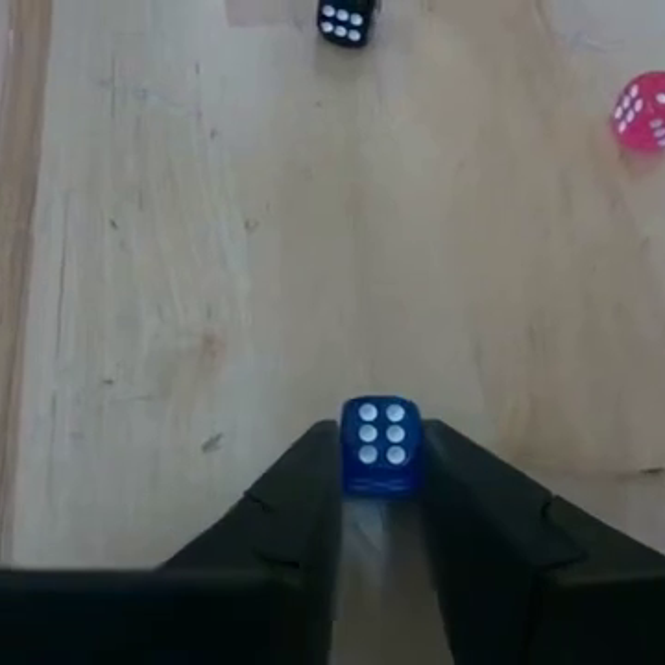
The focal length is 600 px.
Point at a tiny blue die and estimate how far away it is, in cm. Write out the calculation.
Position in the image: (381, 444)
Edges: (382, 396), (382, 495)
Apparent span = 495 − 396 = 99 px
True span ≈ 1.7 cm
Depth = focal length × true span / apparent span = 600 × 1.7 / 99 = 10.3 cm
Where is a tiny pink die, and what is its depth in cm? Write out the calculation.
Position in the image: (652, 111)
Edges: (653, 71), (653, 152)
Apparent span = 152 − 71 = 81 px
True span ≈ 1.9 cm
Depth = focal length × true span / apparent span = 600 × 1.9 / 81 = 14.1 cm
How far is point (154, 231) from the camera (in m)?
0.12
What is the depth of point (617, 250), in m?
0.14
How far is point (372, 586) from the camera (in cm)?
10.1
